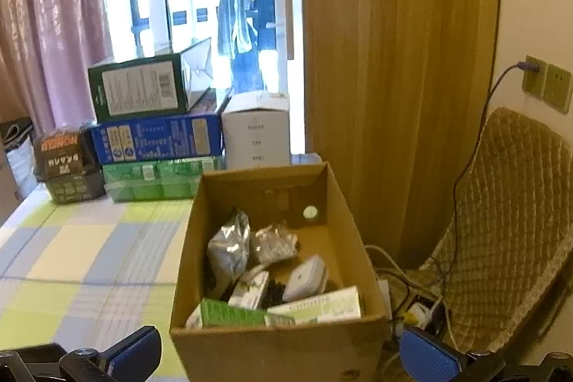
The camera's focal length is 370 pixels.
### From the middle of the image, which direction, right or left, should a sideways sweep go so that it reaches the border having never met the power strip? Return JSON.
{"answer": "left"}

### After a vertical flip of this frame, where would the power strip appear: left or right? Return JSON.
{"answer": "right"}

